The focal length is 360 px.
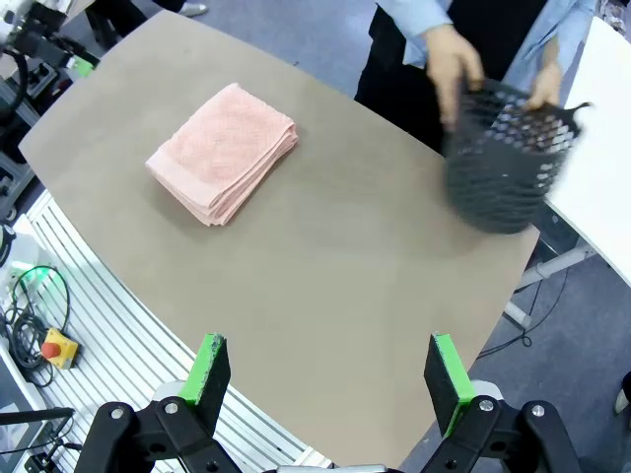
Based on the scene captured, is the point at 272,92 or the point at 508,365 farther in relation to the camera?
the point at 508,365

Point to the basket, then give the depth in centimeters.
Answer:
(503, 158), 47.0 centimeters

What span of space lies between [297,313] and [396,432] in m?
0.269

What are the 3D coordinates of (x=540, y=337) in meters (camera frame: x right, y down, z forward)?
(1.085, 0.458, 1.455)

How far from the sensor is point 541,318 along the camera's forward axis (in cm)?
148.1

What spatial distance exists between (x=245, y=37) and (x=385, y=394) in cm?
216.8

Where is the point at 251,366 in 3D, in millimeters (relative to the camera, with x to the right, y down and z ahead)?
(-110, 208, 573)

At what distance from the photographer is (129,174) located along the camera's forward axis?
0.682 metres

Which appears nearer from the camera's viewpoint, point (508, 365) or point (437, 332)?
point (437, 332)

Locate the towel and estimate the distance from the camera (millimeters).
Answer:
[223,151], 632 millimeters

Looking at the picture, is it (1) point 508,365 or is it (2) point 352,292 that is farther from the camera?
(1) point 508,365

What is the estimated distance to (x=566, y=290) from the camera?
1.518m

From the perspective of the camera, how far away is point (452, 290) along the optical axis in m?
0.612

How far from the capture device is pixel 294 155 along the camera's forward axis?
0.692m

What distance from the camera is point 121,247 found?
0.634 meters

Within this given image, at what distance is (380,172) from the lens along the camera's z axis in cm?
68.0

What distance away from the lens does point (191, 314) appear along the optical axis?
0.598 metres

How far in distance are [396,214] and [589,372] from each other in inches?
64.51

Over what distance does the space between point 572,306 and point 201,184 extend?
1814mm
